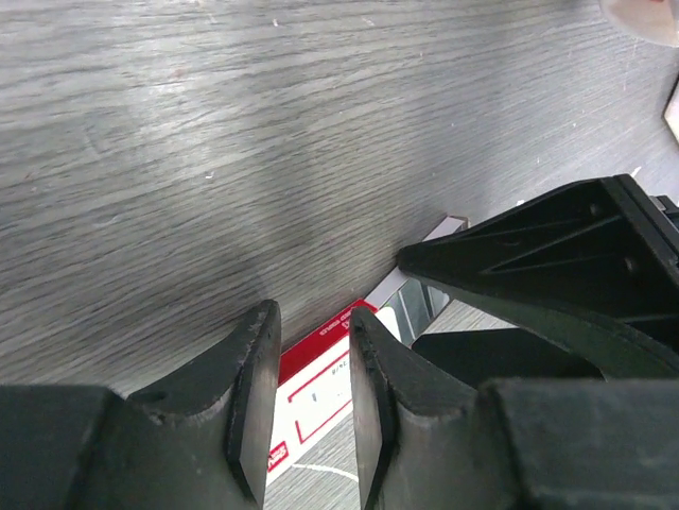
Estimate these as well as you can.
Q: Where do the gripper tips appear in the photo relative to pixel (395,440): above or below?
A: above
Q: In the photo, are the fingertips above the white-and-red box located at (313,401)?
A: yes
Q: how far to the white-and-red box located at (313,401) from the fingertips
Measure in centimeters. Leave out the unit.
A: 3.7
